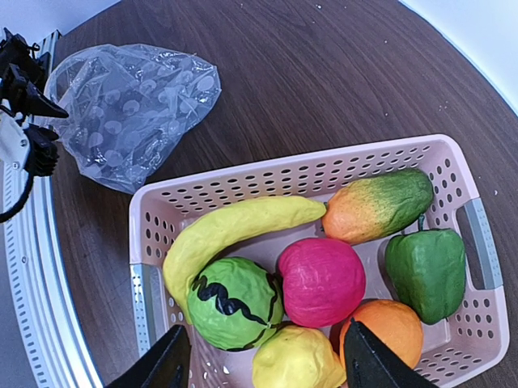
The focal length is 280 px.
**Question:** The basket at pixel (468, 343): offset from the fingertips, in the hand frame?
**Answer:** right by 19.4 centimetres, then down by 11.8 centimetres, then forward by 4.8 centimetres

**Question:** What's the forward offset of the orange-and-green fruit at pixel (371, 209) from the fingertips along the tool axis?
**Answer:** 13.4 centimetres

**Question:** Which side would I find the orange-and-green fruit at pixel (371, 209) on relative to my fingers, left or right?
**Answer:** right

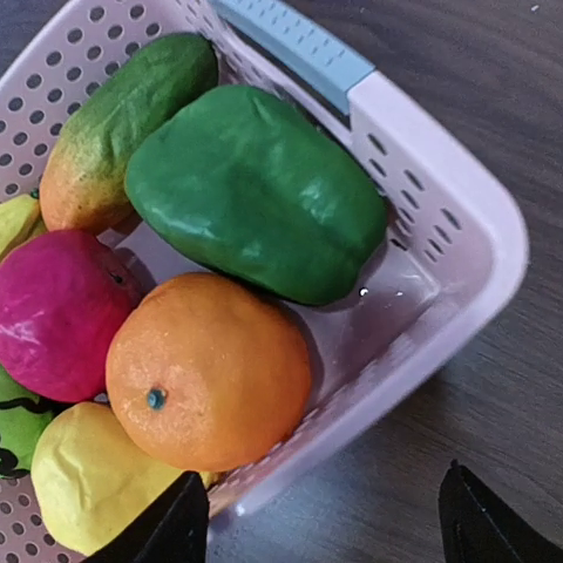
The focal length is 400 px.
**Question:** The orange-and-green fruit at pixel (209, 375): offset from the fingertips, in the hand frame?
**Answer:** left by 3.3 centimetres, then up by 1.8 centimetres, then forward by 2.6 centimetres

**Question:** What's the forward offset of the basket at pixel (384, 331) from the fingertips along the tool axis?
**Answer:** 8.0 centimetres

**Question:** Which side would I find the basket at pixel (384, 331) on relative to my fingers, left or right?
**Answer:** right

